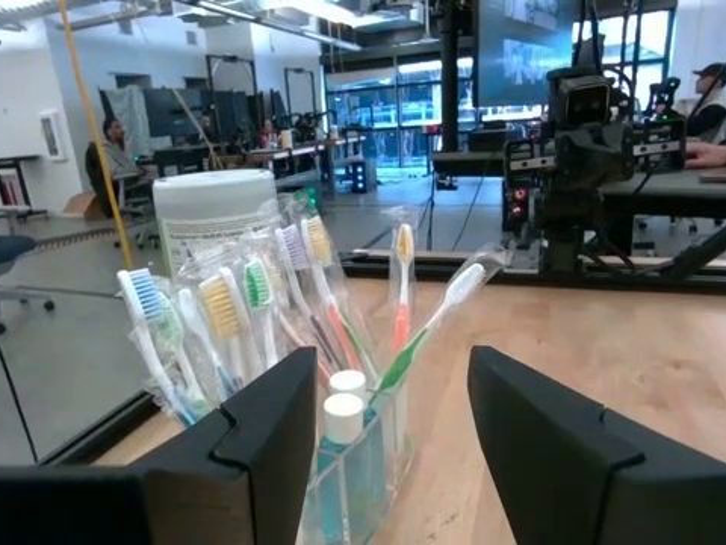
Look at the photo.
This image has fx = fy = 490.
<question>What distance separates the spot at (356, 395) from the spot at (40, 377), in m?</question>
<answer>approx 2.66m</answer>
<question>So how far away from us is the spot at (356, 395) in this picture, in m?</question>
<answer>I'd estimate 0.29m.</answer>
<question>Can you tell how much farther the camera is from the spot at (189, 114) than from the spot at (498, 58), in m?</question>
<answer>About 3.62m.</answer>
